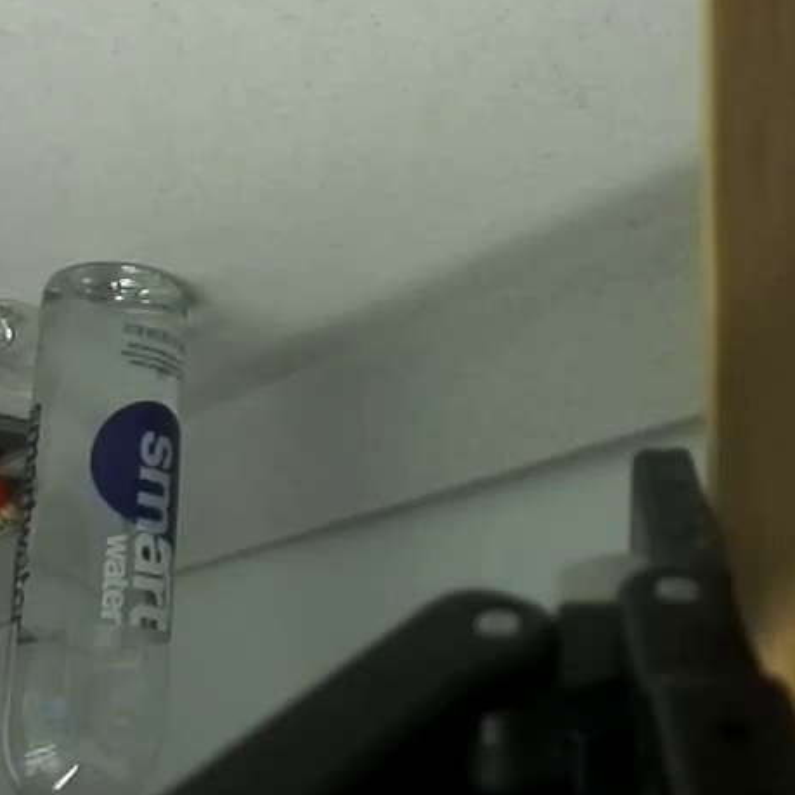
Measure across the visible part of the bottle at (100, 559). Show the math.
Actual size ~ 6.8 cm
Opposite edges: (16, 555), (170, 564)
Size in pixels = sqrt((170 - 16)**2 + (564 - 555)**2) = 154 px
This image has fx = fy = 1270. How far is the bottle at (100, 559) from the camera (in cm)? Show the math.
Depth = focal length * actual size / size in pixels = 1270 * 6.8 / 154 = 56.1 cm
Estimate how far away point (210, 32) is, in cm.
46.6
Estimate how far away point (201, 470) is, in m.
0.810
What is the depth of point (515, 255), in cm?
62.8
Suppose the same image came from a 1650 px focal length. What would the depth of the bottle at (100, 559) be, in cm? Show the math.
Depth = focal length * actual size / size in pixels = 1650 * 6.8 / 154 = 72.9 cm
